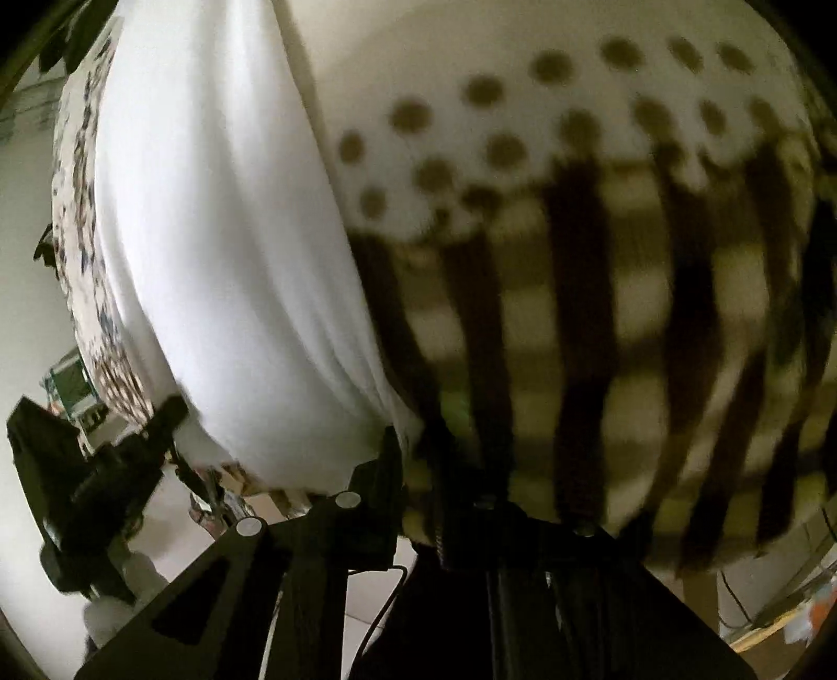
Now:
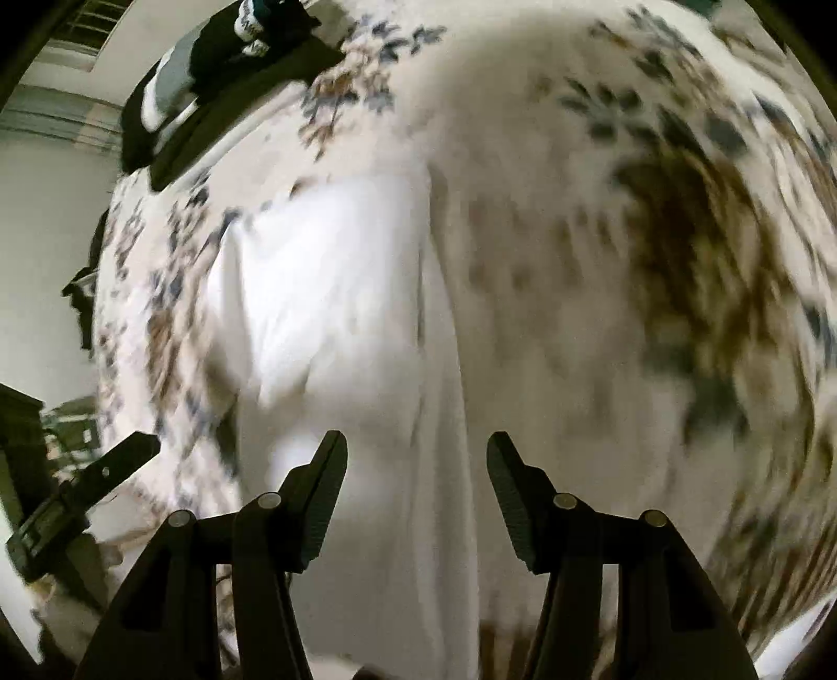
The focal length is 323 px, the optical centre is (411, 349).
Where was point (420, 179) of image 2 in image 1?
out of view
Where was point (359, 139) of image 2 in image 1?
out of view
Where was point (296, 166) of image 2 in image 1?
out of view
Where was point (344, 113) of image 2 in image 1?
out of view
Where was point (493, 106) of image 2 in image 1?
out of view
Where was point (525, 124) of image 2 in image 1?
out of view
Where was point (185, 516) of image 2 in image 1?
on the gripper
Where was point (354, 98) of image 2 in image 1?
out of view
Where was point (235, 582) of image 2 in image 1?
on the gripper
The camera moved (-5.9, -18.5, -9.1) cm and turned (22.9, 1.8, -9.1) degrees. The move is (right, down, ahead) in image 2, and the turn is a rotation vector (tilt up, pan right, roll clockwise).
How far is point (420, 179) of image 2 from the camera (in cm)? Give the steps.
Match in image 1: out of view, so can't triangulate
Depth by eye ≈ 21.1 cm
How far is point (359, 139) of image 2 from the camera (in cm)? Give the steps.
Match in image 1: out of view, so can't triangulate
Depth by eye ≈ 23.6 cm
